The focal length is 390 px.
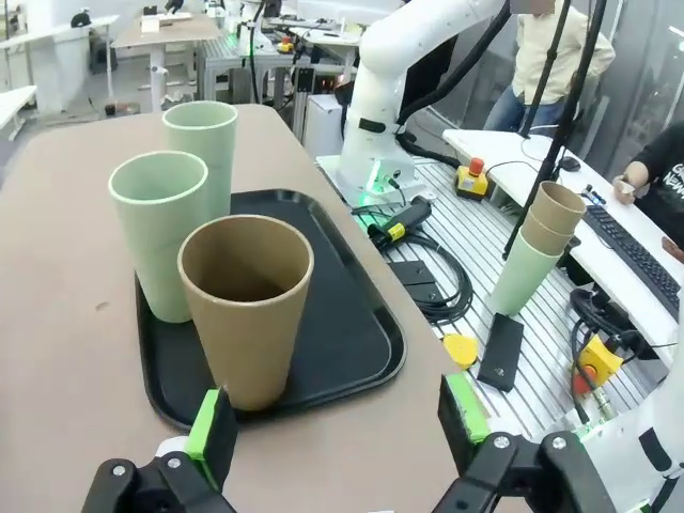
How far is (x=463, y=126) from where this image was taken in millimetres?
3618

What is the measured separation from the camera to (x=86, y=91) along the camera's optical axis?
3205mm

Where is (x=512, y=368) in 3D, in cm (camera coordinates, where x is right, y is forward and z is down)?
(27.1, 56.0, 16.8)

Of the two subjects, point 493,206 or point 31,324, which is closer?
point 31,324

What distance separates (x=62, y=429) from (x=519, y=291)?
2.211 ft

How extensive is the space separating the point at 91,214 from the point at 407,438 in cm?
50.6

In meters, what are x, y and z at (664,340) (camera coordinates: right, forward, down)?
(0.669, 0.591, 0.162)

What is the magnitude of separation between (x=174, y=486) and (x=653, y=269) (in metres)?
1.056

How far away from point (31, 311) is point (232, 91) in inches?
88.76

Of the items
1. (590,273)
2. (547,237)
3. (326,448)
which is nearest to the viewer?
(326,448)

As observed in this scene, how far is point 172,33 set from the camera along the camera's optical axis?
167.5cm

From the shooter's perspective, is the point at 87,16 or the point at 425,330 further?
the point at 87,16

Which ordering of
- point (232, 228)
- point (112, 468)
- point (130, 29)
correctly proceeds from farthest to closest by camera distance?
point (130, 29), point (232, 228), point (112, 468)

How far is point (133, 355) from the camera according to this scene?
0.336m

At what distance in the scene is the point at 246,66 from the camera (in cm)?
188.6

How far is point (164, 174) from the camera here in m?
0.327

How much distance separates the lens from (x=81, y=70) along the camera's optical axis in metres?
3.126

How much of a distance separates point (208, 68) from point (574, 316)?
2030 millimetres

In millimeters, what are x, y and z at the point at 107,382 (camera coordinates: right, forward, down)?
(-222, 309, 114)

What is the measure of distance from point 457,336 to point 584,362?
233mm

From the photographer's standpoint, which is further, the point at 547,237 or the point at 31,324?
the point at 547,237

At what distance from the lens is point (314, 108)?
205.0cm

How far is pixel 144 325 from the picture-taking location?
35.4 cm
